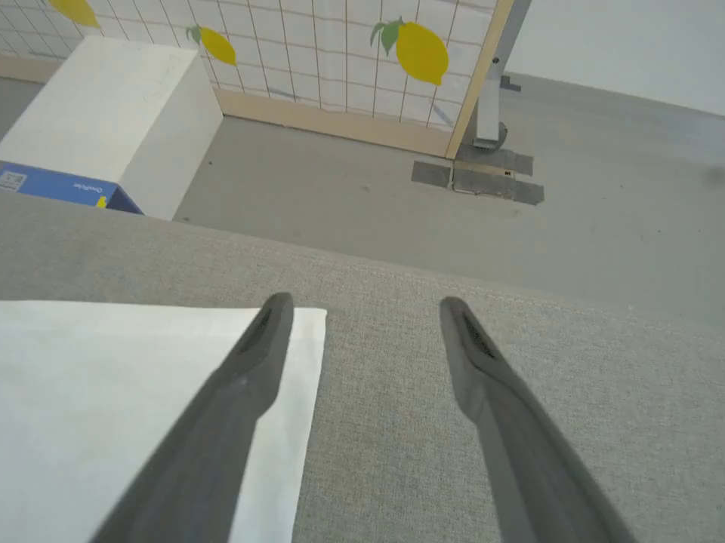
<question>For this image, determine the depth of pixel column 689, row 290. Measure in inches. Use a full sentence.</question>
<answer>Relative to the camera, pixel column 689, row 290 sits at a depth of 25.3 in.</answer>
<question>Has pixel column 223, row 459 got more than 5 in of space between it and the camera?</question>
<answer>no</answer>
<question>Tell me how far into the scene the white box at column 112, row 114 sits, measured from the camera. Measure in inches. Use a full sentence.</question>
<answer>The distance between the lens and the white box at column 112, row 114 is 22.1 in.</answer>
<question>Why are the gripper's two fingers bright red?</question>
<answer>They aren't red; they're grey.</answer>
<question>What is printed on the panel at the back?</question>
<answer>It has yellow lemons with green leaves over a grid of thin dark lines on white.</answer>
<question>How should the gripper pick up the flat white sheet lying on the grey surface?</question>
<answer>Pinch it gently at its edge or corner near the left finger and lift slowly.</answer>
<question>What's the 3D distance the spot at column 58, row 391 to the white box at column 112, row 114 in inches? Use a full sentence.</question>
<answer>The straight-line distance between the spot at column 58, row 391 and the white box at column 112, row 114 is 21.6 in.</answer>
